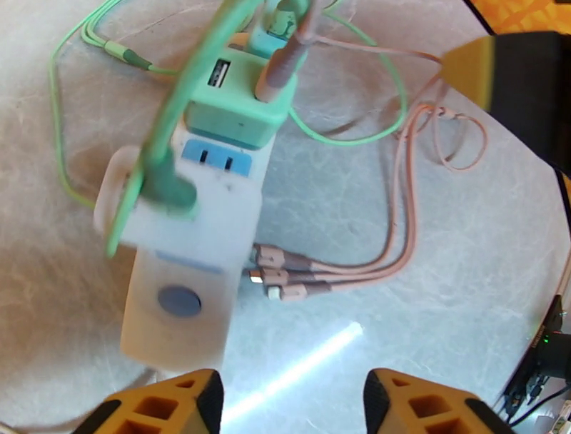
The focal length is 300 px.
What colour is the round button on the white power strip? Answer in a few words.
Greyish blue
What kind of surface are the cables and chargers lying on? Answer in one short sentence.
They are lying on a light grey, mottled surface that looks like a tabletop.
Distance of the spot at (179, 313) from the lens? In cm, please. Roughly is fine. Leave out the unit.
12
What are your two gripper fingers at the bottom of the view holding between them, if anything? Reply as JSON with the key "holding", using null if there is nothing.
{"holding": null}
